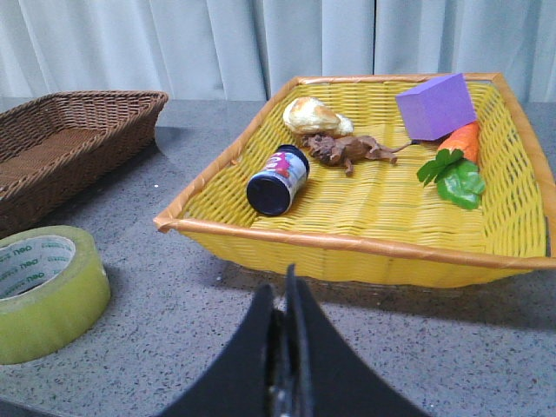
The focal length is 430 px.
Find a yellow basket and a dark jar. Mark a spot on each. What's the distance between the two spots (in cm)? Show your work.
Yellow basket: at (373, 226), depth: about 40.8 cm
Dark jar: at (273, 187), depth: about 41.8 cm
Difference in the image plane: about 10.3 cm
Depth difference = 41.8 - 40.8 = 1.0 cm
Straight-line distance = sqrt(difference in the image plane^2 + depth difference^2) = sqrt(10.3^2 + 1.0^2) = 10.3 cm
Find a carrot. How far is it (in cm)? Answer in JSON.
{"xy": [464, 138], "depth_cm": 46.6}
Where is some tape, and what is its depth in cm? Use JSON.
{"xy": [55, 288], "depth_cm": 31.2}
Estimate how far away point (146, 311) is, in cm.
35.0
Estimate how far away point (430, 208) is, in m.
0.427
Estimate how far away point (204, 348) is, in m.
0.310
